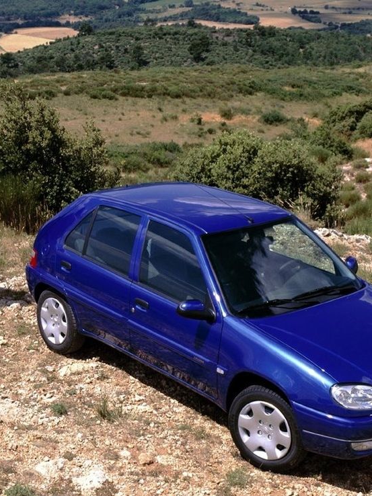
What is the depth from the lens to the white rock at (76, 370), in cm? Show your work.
Opposite edges: (57, 372), (99, 363)
Actual span parallel to the image plane ~ 35.4 cm
Span in pixels = sqrt((99 - 57)**2 + (372 - 363)**2) = 43 px
Focal length ~ 720 px
Distance from the camera = focal length * actual span / span in pixels = 720 * 35.4 / 43 = 592.7 cm
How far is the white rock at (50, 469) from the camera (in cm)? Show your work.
Opposite edges: (34, 467), (66, 461)
Actual span parallel to the image plane ~ 20.5 cm
Span in pixels = sqrt((66 - 34)**2 + (467 - 461)**2) = 33 px
Distance from the camera = focal length * actual span / span in pixels = 720 * 20.5 / 33 = 447.3 cm
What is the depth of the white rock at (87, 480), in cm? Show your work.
Opposite edges: (76, 487), (105, 471)
Actual span parallel to the image plane ~ 20.0 cm
Span in pixels = sqrt((105 - 76)**2 + (487 - 471)**2) = 33 px
Distance from the camera = focal length * actual span / span in pixels = 720 * 20.0 / 33 = 436.4 cm
